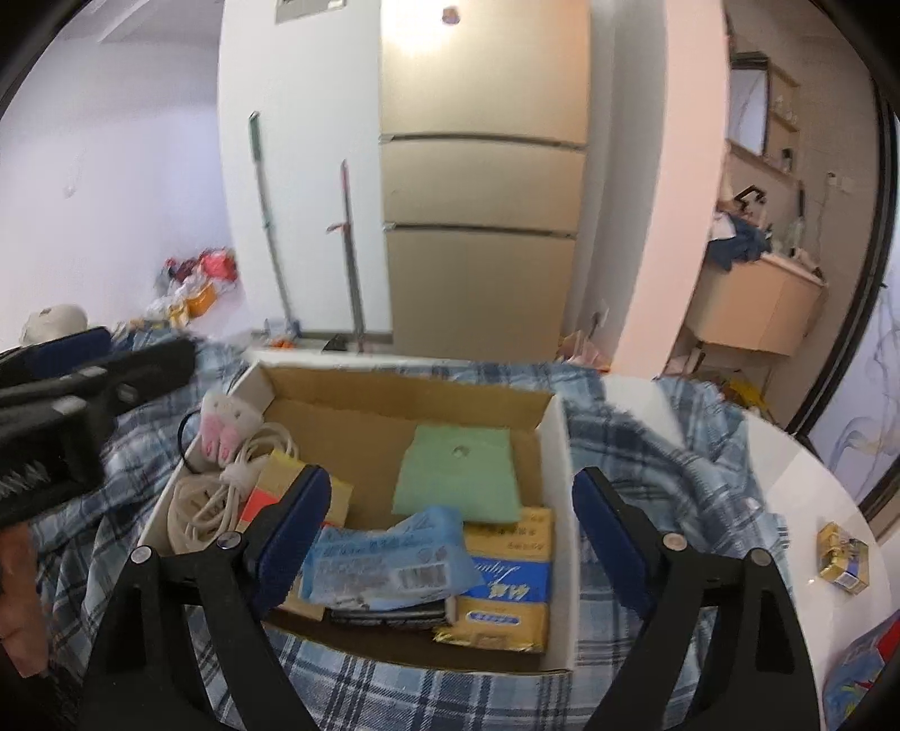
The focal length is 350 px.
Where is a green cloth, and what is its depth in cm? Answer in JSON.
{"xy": [459, 469], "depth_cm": 20.8}
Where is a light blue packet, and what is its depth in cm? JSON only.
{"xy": [388, 553], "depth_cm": 12.7}
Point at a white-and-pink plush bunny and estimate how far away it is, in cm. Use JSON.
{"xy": [224, 430], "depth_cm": 18.5}
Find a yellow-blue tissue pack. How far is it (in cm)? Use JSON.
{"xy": [506, 585], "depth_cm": 15.3}
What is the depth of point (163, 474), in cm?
19.9
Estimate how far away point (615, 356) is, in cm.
113.7
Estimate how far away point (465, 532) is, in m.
0.176
